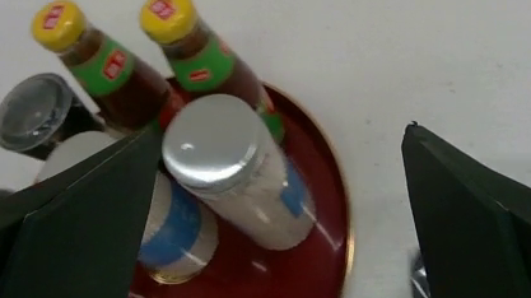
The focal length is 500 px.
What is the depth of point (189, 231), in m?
0.359
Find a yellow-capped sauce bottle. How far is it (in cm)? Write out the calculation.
Position in the image: (206, 65)
Edge pixels: (188, 92), (234, 52)
Size in the image = √((234 − 188)² + (92 − 52)²) = 61 px
Real size ≈ 4.0 cm
Distance from the camera = focal length × real size / size in the image = 500 × 4.0 / 61 = 32.8 cm
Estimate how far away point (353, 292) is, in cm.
36.5
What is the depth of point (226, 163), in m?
0.272
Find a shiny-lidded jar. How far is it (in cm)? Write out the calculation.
Position in the image: (223, 154)
Edge pixels: (210, 207), (274, 143)
Size in the image = √((274 − 210)² + (207 − 143)²) = 91 px
Real size ≈ 5.4 cm
Distance from the camera = focal length × real size / size in the image = 500 × 5.4 / 91 = 29.7 cm
